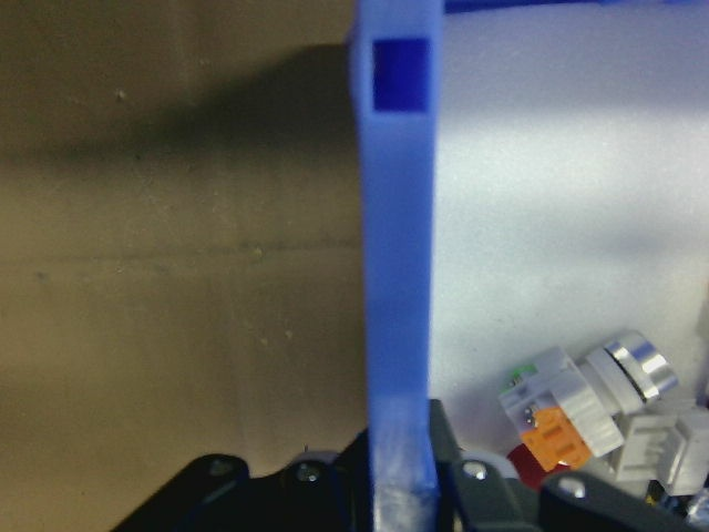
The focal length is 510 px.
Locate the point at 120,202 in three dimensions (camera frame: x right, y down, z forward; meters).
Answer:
(-0.105, -0.028, 0.226)

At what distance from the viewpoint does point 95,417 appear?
26.8cm

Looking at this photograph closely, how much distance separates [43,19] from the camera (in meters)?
0.196

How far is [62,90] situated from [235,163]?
0.073 metres

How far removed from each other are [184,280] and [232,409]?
0.252ft

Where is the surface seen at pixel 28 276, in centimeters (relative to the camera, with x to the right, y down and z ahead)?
(-15.2, 0.5, 23.6)

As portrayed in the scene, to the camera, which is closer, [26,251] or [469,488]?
[469,488]

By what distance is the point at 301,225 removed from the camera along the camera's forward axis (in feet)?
0.775

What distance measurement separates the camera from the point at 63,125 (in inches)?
8.34

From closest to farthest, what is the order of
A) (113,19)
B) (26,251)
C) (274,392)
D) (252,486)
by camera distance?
1. (252,486)
2. (113,19)
3. (26,251)
4. (274,392)

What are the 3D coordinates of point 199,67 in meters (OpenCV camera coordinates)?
(-0.064, -0.081, 0.207)

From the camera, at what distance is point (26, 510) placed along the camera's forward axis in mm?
291

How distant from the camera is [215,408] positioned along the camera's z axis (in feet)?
0.891

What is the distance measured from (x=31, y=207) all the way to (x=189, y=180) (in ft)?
0.231

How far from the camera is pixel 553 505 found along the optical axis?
0.102m

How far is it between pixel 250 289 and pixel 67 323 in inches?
3.54

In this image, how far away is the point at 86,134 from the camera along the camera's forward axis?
0.214 metres

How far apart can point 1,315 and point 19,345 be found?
0.017 m

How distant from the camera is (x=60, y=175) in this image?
220 millimetres

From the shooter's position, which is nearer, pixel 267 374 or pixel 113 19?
pixel 113 19

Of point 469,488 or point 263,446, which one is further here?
point 263,446

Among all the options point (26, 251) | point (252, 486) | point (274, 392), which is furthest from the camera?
point (274, 392)
